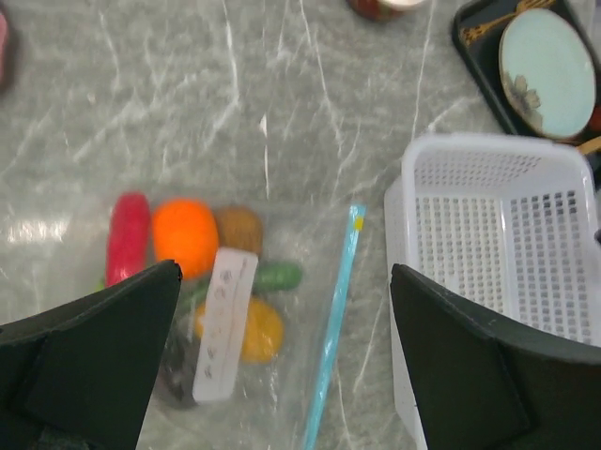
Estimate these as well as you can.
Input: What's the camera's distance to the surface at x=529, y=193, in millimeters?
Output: about 480 mm
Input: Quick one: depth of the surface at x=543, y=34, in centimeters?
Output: about 56 cm
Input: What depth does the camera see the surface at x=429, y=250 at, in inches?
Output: about 19 in
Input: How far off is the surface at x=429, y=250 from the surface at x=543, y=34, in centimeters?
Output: about 40 cm
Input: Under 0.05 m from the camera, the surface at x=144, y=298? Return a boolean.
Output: false
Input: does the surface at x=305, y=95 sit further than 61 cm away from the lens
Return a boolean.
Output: false
